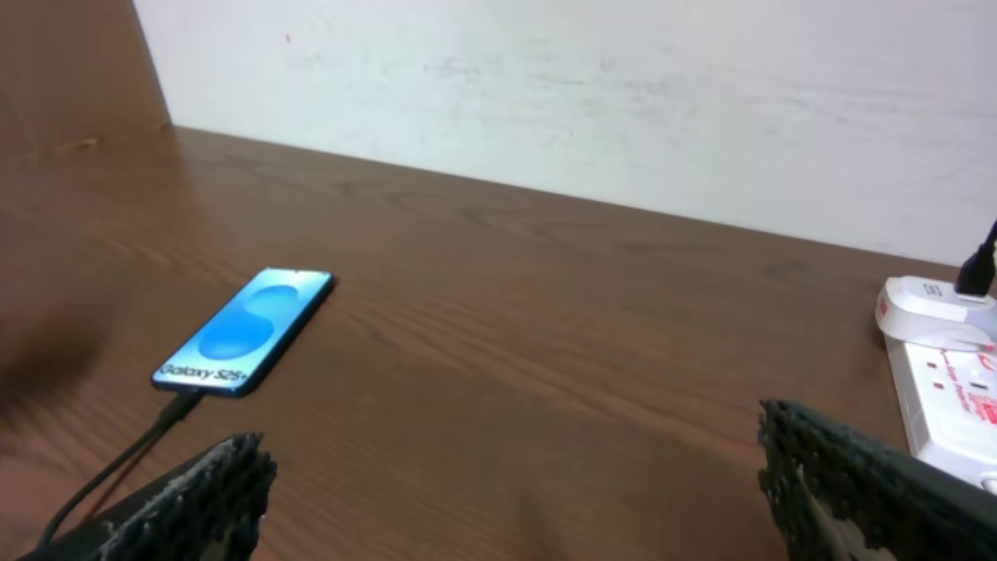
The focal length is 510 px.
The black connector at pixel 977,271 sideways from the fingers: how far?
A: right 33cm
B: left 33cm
A: right 33cm

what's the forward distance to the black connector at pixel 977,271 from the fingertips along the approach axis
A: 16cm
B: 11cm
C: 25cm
C: 25cm

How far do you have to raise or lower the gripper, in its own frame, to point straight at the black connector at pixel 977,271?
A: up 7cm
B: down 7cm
B: down 7cm

